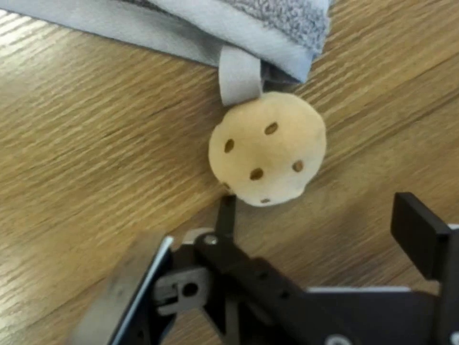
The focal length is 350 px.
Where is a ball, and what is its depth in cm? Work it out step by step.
Location: (268, 150)
Endpoints: (233, 193), (304, 100)
Size in the image = √((304 - 233)² + (193 - 100)²) = 117 px
Physical size ≈ 5.1 cm
Distance = focal length × physical size / size in the image = 350 × 5.1 / 117 = 15.3 cm
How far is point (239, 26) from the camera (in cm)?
14.1
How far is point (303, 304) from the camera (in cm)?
8.4
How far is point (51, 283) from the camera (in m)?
0.178
